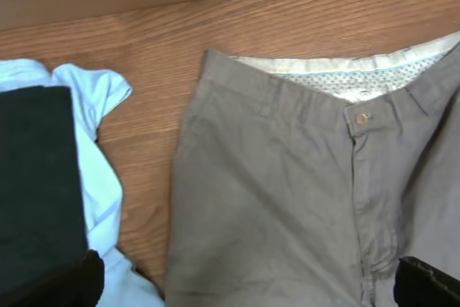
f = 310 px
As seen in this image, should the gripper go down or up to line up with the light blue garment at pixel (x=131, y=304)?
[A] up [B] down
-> B
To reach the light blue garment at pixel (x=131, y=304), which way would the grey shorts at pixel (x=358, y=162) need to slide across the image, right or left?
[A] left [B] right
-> A
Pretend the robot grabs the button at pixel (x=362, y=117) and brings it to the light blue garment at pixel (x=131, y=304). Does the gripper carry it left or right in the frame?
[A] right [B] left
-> B
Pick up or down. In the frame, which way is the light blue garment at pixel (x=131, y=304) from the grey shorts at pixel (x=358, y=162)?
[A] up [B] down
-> B
